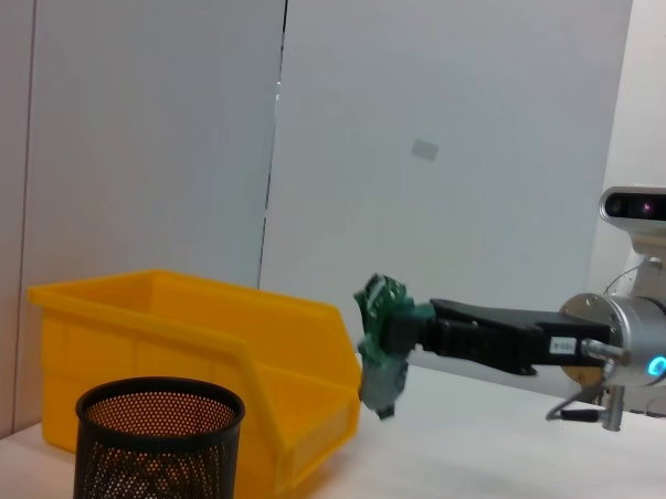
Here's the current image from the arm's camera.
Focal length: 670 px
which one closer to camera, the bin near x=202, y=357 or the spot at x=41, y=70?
the bin near x=202, y=357

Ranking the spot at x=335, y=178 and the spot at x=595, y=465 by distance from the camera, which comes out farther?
the spot at x=335, y=178

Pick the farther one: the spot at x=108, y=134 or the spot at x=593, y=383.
the spot at x=108, y=134

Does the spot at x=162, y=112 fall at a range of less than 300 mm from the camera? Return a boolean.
false

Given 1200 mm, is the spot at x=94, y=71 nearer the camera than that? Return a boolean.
true

